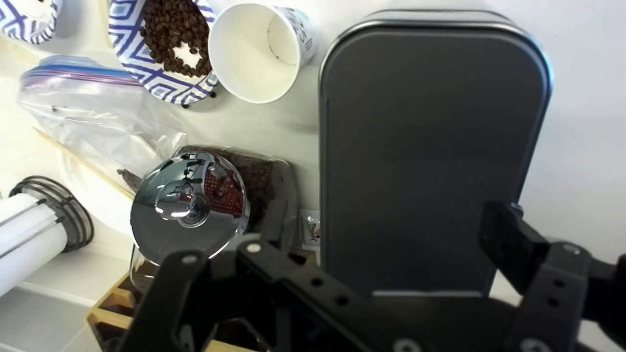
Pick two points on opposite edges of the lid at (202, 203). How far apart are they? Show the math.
Actual size ~ 12.3 cm
Edges: (130, 220), (245, 193)
Size in the image = sqrt((245 - 130)**2 + (220 - 193)**2) = 118 px
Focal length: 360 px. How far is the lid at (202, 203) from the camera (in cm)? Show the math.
Distance = focal length * actual size / size in the image = 360 * 12.3 / 118 = 37.5 cm
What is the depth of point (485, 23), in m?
0.173
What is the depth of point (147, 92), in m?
0.476
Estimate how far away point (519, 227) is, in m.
0.131
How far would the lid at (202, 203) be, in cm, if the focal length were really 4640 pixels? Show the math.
Distance = focal length * actual size / size in the image = 4640 * 12.3 / 118 = 483.7 cm
